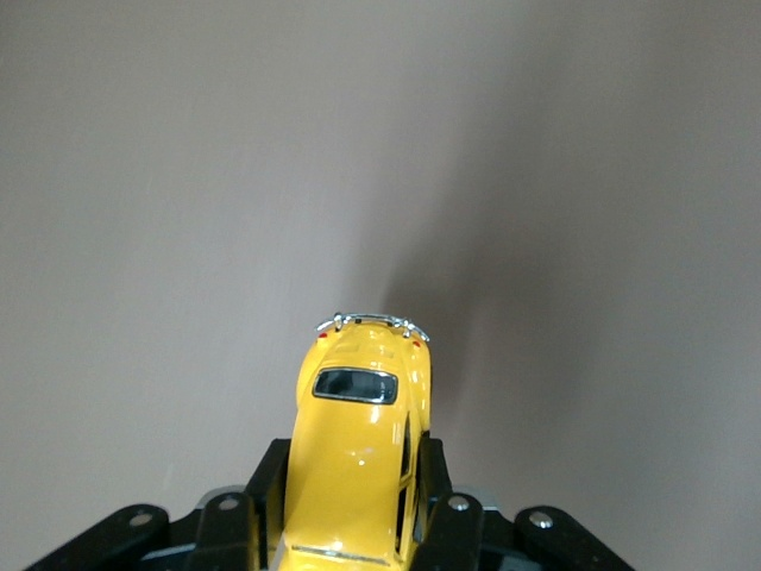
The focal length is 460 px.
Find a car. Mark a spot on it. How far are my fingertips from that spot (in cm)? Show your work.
Where the fingertips would meet: at (355, 464), depth ≈ 16.4 cm
Car: at (363, 386), depth ≈ 14.4 cm
Forward = object depth - fingertip depth = 14.4 - 16.4 = -2.0 cm
Right of the fingertips ≈ 0.4 cm
Down from the fingertips ≈ -3.2 cm
Straight-line distance = √(forward² + right² + down²) = √((-2.0)² + 0.4² + (-3.2)²) = 3.8 cm
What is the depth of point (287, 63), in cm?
29.1
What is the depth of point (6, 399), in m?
0.30
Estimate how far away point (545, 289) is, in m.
0.30
